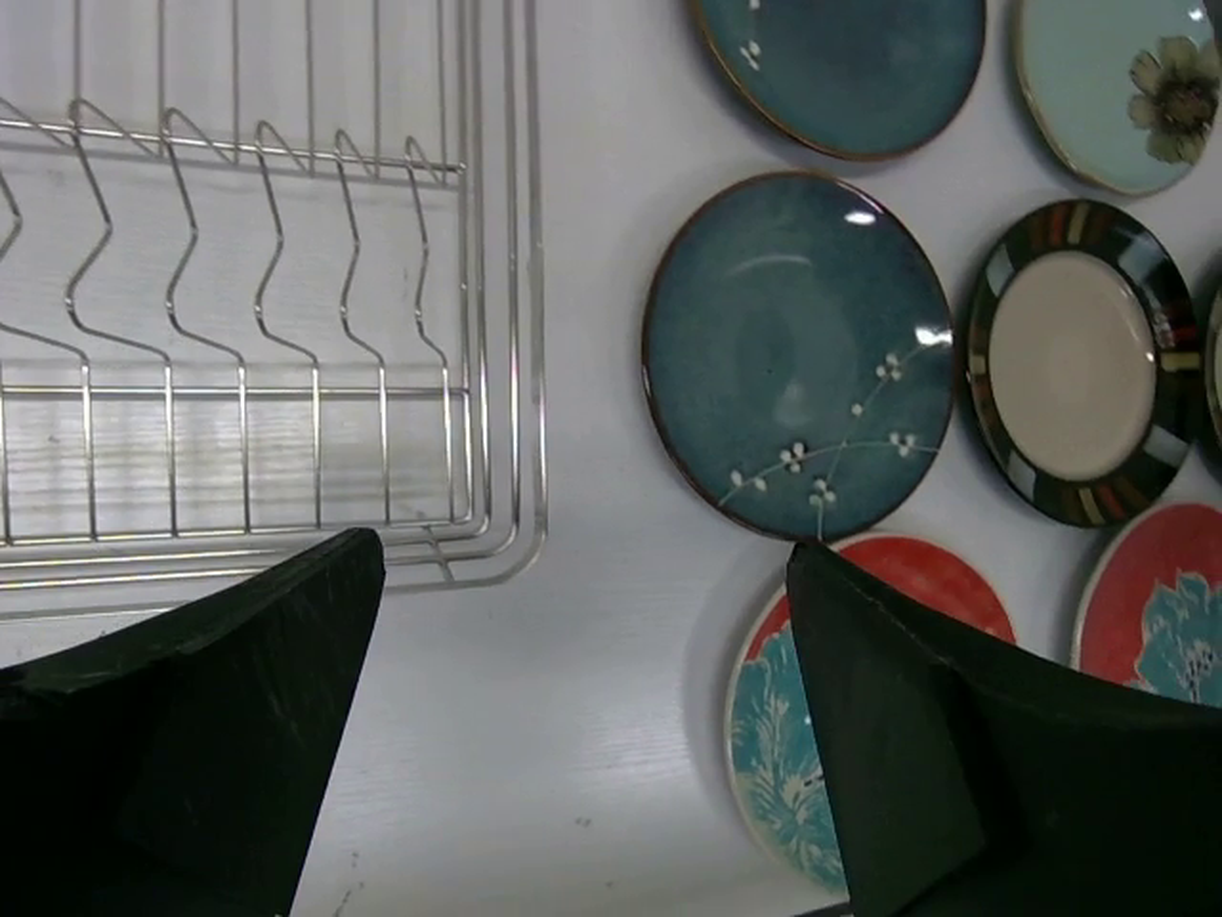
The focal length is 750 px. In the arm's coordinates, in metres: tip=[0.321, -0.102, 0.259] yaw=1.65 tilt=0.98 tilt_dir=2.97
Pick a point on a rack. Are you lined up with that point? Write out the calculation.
Rack: at (273, 277)
Spot straight below the gripper: (429, 520)
Error right in the picture ≈ -0.077 m
Error up in the picture ≈ 0.115 m
Picture right, in the arm's axes = (cos(yaw), sin(yaw)) = (cos(1.65), sin(1.65)) = (-0.079, 0.997)
Picture up, in the arm's axes = (-sin(yaw), cos(yaw)) = (-0.997, -0.079)
Move = error right × picture right + error up × picture up = -0.077 × (-0.079, 0.997) + 0.115 × (-0.997, -0.079) = (-0.109, -0.086) m
Target = tip + move = (0.321, -0.102) + (-0.109, -0.086) = (0.212, -0.188) m
Length of the move = √((-0.109)² + (-0.086)²) = 0.139 m
Lined up (within 0.02 m)? 0.139 ≥ 0.02, so no
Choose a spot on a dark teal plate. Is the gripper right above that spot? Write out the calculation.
Dark teal plate: at (860, 77)
Spot straight below the gripper: (429, 520)
Error right in the picture ≈ 0.248 m
Error up in the picture ≈ 0.272 m
Picture right, in the arm's axes = (cos(yaw), sin(yaw)) = (cos(1.65), sin(1.65)) = (-0.079, 0.997)
Picture up, in the arm's axes = (-sin(yaw), cos(yaw)) = (-0.997, -0.079)
Move = error right × picture right + error up × picture up = 0.248 × (-0.079, 0.997) + 0.272 × (-0.997, -0.079) = (-0.291, 0.226) m
Target = tip + move = (0.321, -0.102) + (-0.291, 0.226) = (0.030, 0.124) m
Length of the move = √((-0.291)² + 0.226²) = 0.368 m
Lined up (within 0.02 m)? 0.368 ≥ 0.02, so no
